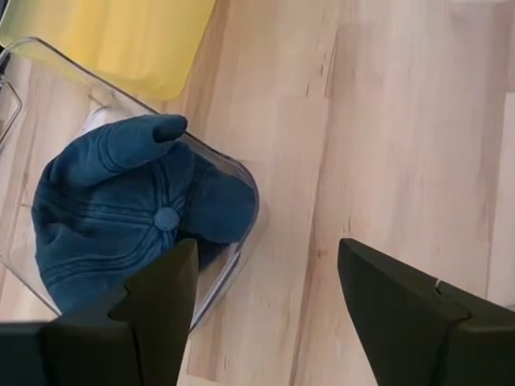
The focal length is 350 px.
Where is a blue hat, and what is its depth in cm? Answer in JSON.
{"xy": [130, 189], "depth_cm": 25.8}
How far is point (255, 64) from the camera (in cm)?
34.0
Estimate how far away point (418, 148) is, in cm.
29.3
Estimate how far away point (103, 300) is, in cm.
6.6
